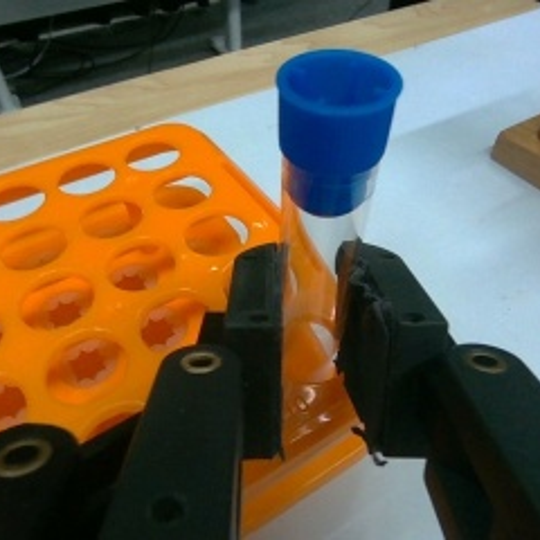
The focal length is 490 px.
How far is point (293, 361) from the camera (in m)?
0.09
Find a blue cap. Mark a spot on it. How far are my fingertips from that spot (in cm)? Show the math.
Where the fingertips would meet: at (312, 299), depth ≈ 11.2 cm
Blue cap: at (338, 84), depth ≈ 5.9 cm
Ahead = object depth - fingertip depth = 5.9 - 11.2 = -5.3 cm
Right of the fingertips ≈ -0.2 cm
Down from the fingertips ≈ -2.9 cm
Straight-line distance = sqrt(ahead^2 + right^2 + down^2) = sqrt((-5.3)^2 + (-0.2)^2 + (-2.9)^2) = 6.0 cm
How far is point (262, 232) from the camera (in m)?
0.14
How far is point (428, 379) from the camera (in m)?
0.07
